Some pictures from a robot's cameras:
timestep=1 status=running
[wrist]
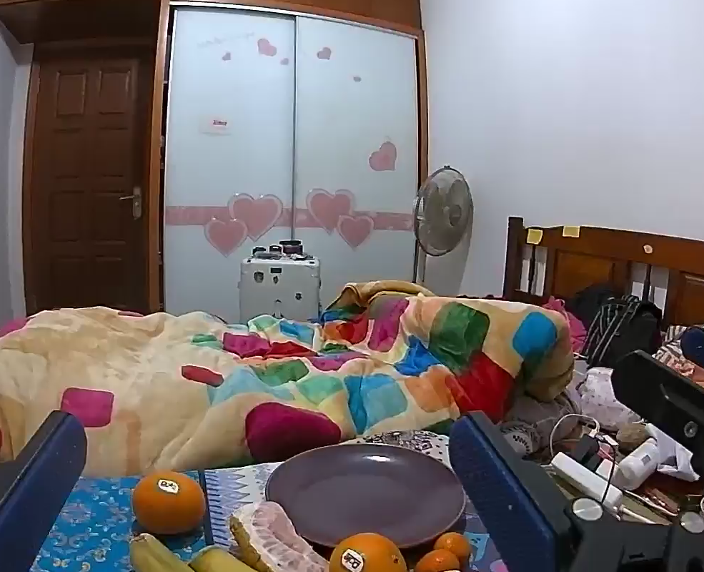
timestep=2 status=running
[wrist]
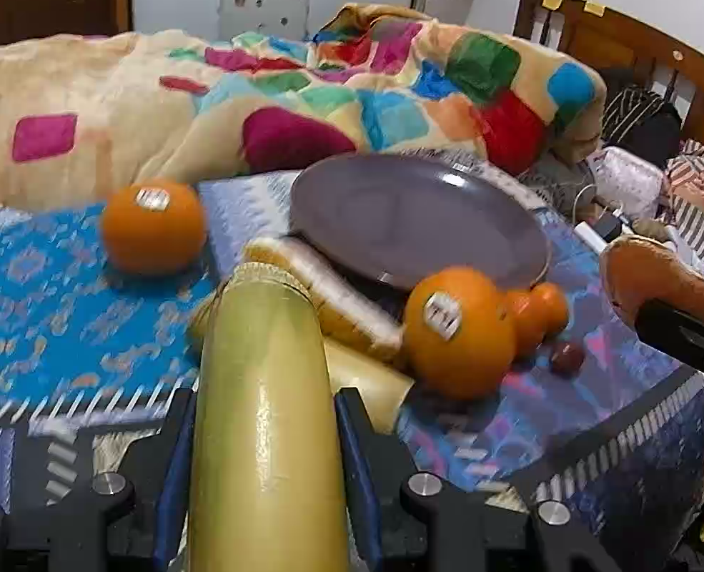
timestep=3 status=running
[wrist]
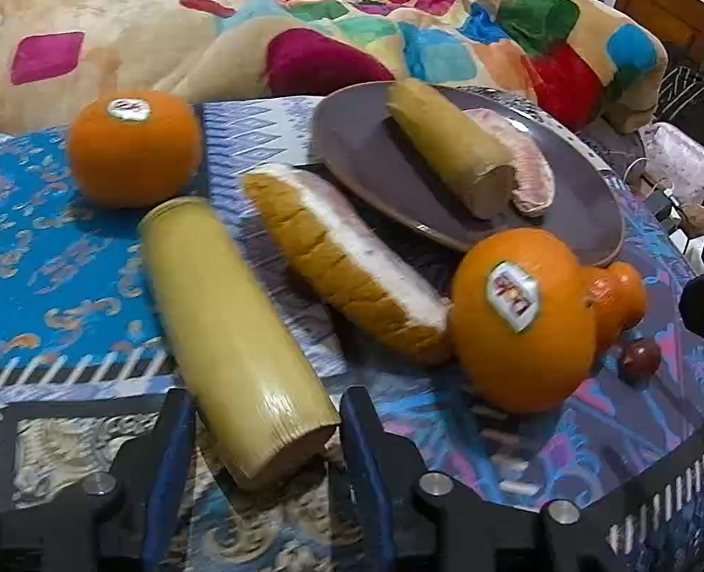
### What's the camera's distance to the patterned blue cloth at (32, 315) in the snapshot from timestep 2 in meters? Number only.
0.21

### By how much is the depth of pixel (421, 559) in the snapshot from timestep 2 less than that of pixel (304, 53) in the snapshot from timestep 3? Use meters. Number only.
0.34

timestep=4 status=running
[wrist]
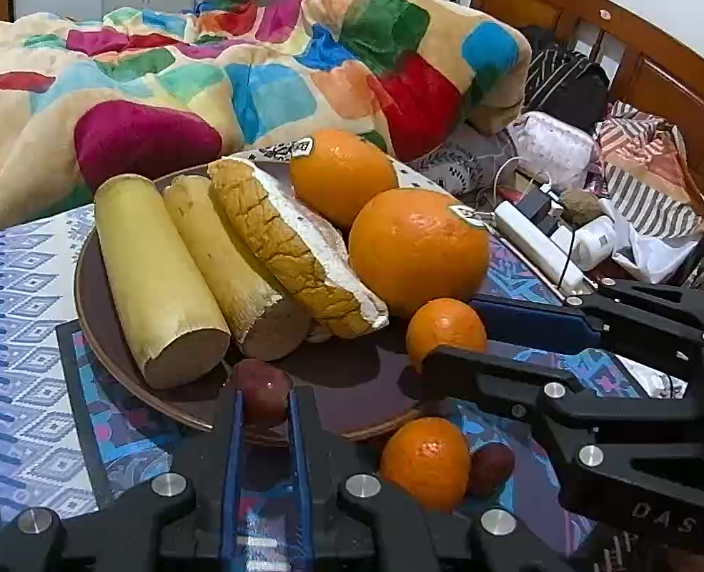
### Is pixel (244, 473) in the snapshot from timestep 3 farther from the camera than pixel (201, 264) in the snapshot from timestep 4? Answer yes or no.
no

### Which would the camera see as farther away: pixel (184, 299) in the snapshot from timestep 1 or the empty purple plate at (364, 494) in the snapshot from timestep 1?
pixel (184, 299) in the snapshot from timestep 1

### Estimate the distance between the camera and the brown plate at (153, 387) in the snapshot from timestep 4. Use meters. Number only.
0.14

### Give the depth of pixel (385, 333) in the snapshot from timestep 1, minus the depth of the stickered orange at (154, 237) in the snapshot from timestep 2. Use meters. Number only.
0.91

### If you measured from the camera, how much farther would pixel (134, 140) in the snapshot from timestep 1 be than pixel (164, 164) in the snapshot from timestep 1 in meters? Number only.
0.40

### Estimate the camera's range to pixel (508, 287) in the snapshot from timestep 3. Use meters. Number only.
0.12

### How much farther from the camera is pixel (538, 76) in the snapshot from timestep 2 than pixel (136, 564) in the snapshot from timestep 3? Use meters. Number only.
0.61

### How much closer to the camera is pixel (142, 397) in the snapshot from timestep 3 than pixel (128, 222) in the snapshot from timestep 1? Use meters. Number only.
2.34

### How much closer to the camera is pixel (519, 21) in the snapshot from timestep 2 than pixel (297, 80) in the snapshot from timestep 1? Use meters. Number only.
0.71

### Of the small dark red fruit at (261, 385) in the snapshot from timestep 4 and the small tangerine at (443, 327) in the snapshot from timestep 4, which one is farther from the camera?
small tangerine

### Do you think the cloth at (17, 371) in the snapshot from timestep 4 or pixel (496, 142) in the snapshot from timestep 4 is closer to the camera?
cloth at (17, 371) in the snapshot from timestep 4

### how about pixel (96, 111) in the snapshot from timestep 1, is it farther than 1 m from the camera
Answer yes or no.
yes

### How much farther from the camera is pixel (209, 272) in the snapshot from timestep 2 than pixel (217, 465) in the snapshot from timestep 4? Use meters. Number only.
0.18

